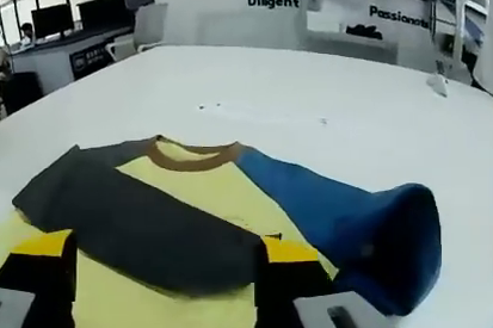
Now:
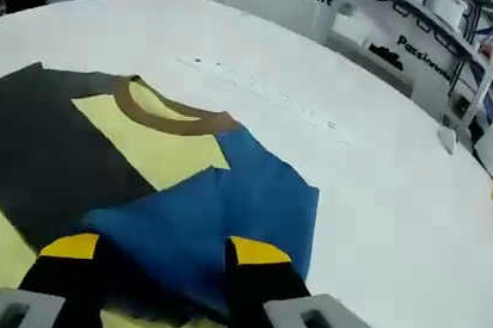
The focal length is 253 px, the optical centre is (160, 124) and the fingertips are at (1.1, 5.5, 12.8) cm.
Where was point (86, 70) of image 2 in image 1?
[117, 142]
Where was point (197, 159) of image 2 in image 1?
[228, 184]
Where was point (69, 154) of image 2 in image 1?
[134, 206]
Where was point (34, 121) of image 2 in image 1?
[95, 190]
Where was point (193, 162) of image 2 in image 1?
[227, 187]
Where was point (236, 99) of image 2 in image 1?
[242, 128]
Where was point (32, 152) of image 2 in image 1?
[106, 212]
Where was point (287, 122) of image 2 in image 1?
[292, 130]
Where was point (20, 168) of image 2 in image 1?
[102, 226]
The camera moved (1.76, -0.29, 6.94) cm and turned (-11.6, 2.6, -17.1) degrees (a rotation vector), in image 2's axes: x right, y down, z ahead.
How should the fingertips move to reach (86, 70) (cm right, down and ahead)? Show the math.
In image 1: (117, 142)
Lens distortion: too large to triangulate
Estimated depth ≈ 31.9 cm
Right of the camera ≈ -9.8 cm
Down from the camera ≈ -7.1 cm
From the fingertips = (right, down, depth) - fingertips = (-9.8, -7.1, 31.9) - (1.1, 5.5, 12.8) = (-10.9, -12.6, 19.1) cm
If I closed now, would that point be between the fingertips? no
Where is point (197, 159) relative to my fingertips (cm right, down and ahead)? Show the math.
In image 1: (228, 184)
Lens distortion: too large to triangulate
Estimated depth ≈ 21.6 cm
Right of the camera = (x - centre x) × depth / focal length = (197 - 160) × 21.6 / 253 = 3.2 cm
Down from the camera = (y - centre y) × depth / focal length = (159 - 124) × 21.6 / 253 = 3.0 cm
From the fingertips = (right, down, depth) - fingertips = (3.2, 3.0, 21.6) - (1.1, 5.5, 12.8) = (2.1, -2.5, 8.8) cm
If I closed now, would that point be between the fingertips? no
